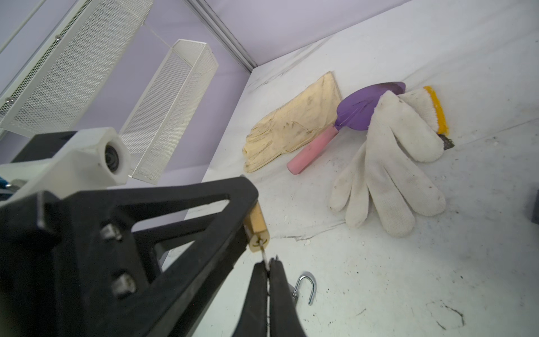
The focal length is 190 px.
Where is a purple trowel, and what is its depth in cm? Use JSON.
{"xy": [356, 107], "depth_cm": 29.0}
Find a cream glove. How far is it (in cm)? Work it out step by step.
Pixel: (290, 127)
Endpoints: (246, 158), (339, 92)
Size in the image = √((339 - 246)² + (158 - 92)²) = 114 px
Real size ≈ 23.8 cm
Depth = focal length × real size / size in the image = 190 × 23.8 / 114 = 39.7 cm
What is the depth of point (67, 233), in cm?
6.7
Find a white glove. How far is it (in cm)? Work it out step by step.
Pixel: (382, 172)
Endpoints: (387, 231), (388, 91)
Size in the image = √((388 - 387)² + (231 - 91)²) = 140 px
Real size ≈ 17.1 cm
Depth = focal length × real size / size in the image = 190 × 17.1 / 140 = 23.2 cm
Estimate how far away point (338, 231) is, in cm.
25.7
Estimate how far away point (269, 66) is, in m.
0.60
